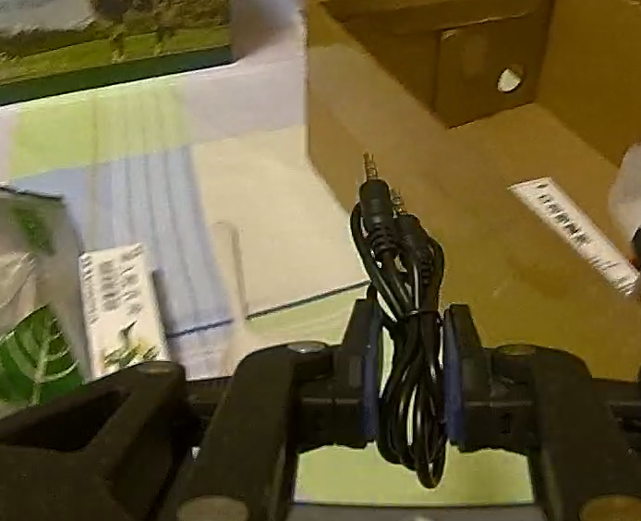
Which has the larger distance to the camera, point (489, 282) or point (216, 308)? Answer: point (216, 308)
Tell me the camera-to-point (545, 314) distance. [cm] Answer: about 26.7 centimetres
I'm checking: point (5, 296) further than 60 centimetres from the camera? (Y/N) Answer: N
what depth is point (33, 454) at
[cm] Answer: about 7.3 centimetres
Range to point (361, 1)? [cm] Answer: about 42.1 centimetres
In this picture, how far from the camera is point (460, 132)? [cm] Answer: about 52.4 centimetres
